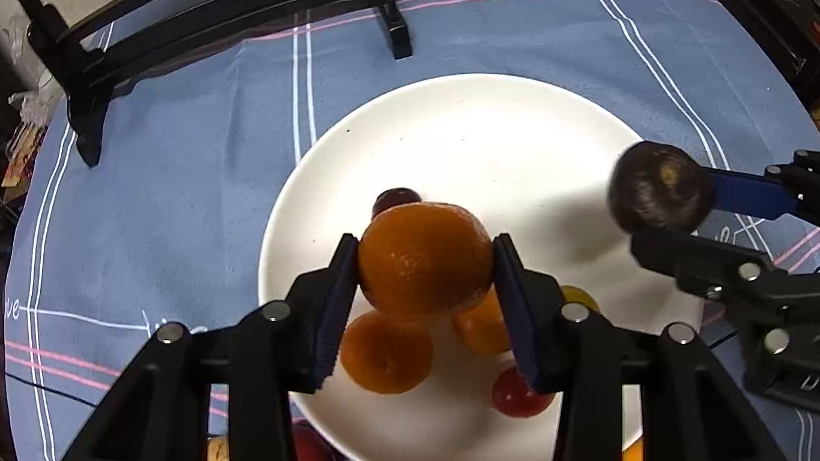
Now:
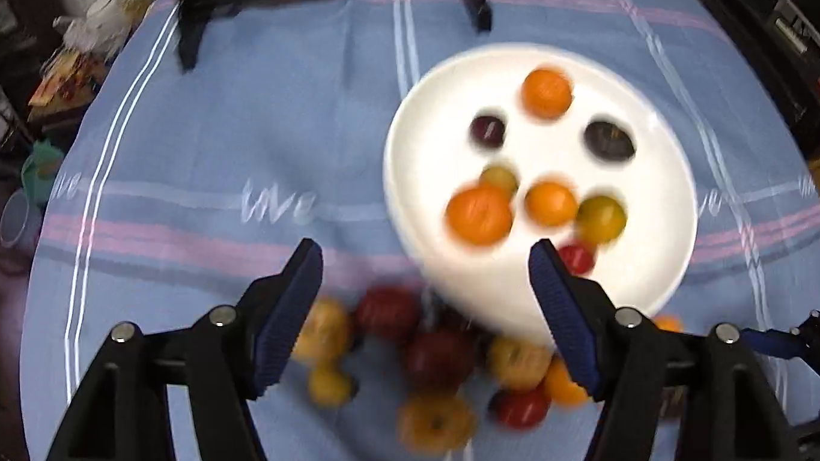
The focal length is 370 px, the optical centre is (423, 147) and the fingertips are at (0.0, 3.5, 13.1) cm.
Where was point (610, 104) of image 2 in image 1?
[572, 132]
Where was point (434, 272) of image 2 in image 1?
[329, 432]
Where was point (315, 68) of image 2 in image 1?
[203, 144]
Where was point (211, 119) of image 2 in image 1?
[114, 223]
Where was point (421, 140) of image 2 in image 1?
[314, 231]
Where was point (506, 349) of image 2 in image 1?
out of view
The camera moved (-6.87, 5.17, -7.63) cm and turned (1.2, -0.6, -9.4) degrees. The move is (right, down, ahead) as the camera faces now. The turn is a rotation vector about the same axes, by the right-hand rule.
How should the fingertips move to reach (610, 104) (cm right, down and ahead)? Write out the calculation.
Match in image 1: (572, 132)
Lens distortion: too large to triangulate
Estimated depth ≈ 31.5 cm
Right of the camera ≈ 17.6 cm
Down from the camera ≈ -4.0 cm
Offset = (right, down, depth) - fingertips = (17.6, -4.0, 31.5) - (0.0, 3.5, 13.1) = (17.6, -7.5, 18.4) cm
Would closing now pinch that exact spot? no
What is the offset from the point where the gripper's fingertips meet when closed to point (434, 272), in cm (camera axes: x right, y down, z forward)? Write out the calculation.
Match in image 1: (329, 432)
Lens distortion: too large to triangulate
Estimated depth ≈ 20.5 cm
Right of the camera ≈ 0.6 cm
Down from the camera ≈ 7.2 cm
Offset = (right, down, depth) - fingertips = (0.6, 7.2, 20.5) - (0.0, 3.5, 13.1) = (0.6, 3.7, 7.4) cm
Would closing now pinch that exact spot? no
